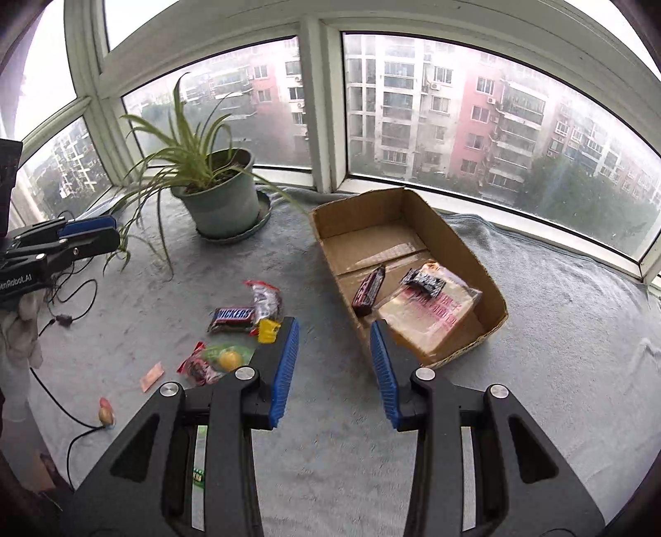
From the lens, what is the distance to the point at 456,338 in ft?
0.92

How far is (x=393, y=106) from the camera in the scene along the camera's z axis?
35.7 centimetres

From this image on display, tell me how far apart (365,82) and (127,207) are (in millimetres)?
691

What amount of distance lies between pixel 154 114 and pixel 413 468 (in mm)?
907

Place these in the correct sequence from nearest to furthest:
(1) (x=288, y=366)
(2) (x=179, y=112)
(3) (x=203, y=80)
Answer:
1. (1) (x=288, y=366)
2. (2) (x=179, y=112)
3. (3) (x=203, y=80)

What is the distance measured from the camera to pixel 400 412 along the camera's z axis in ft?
0.21

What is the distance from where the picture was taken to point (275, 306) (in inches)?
11.93

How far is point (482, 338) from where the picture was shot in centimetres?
21.7

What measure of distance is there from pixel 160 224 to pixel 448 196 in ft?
1.62

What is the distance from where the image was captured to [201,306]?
33.8cm

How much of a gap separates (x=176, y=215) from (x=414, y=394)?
585mm

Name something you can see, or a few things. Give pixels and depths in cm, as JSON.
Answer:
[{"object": "red-wrapped packet", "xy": [198, 368], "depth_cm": 24.5}, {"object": "yellow-centred green packet", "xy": [228, 357], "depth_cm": 27.0}, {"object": "dark red-ended packet", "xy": [267, 300], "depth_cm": 30.2}, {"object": "small dark packet", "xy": [424, 282], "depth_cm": 28.4}, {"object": "large flat pink-printed packet", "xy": [434, 316], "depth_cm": 25.8}, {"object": "open cardboard box", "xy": [463, 248], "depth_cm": 30.5}]

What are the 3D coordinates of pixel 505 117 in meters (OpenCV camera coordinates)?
(0.279, -0.231, 0.291)

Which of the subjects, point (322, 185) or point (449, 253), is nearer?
point (449, 253)

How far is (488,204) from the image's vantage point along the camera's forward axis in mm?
419

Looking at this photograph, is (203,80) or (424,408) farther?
(203,80)

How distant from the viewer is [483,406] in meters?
0.06

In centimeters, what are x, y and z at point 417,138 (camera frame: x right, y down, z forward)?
(14.7, -21.2, 38.7)
